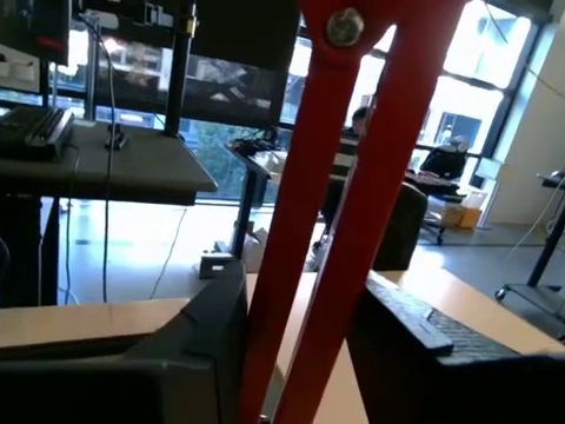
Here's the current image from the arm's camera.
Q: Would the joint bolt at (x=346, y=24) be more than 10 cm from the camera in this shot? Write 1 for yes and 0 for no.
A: 0
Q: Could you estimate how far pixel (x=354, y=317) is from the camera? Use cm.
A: approx. 8.8 cm
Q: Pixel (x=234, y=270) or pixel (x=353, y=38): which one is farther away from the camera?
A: pixel (x=234, y=270)
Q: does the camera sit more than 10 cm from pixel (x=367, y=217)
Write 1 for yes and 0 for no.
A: 0
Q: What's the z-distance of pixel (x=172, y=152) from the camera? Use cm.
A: approx. 89.9 cm
